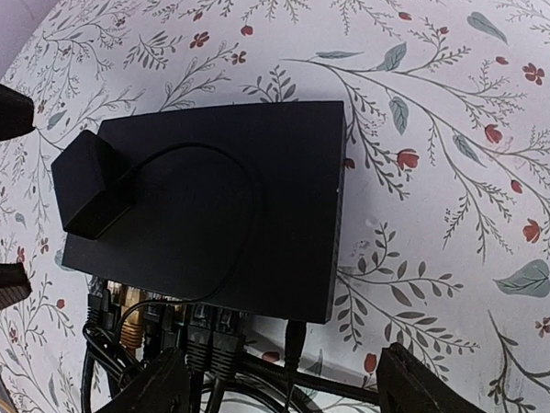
Given the point at (x=303, y=129) and the point at (x=308, y=4), return the one closer to the camera.
The point at (x=303, y=129) is closer to the camera.
What depth would a depth sensor at the camera report for the point at (x=20, y=131)?
About 95 mm.
Looking at this photo, what's the depth of the point at (x=384, y=176)?
150 mm.
Which of the point at (x=330, y=244) and the point at (x=420, y=106) is at the greater distance from the camera?
The more distant is the point at (x=420, y=106).
Say how far the point at (x=384, y=176) is from the point at (x=303, y=129).
That's roughly 48 mm.
what depth is the point at (x=78, y=285) at
Maybe 192 mm.
Not the pixel distance, the real one: how far is the point at (x=78, y=285) from the point at (x=420, y=106)?
252 mm
If I drew a straight line from the point at (x=20, y=131) to the point at (x=308, y=4), how long would it be?
My estimate is 196 mm.
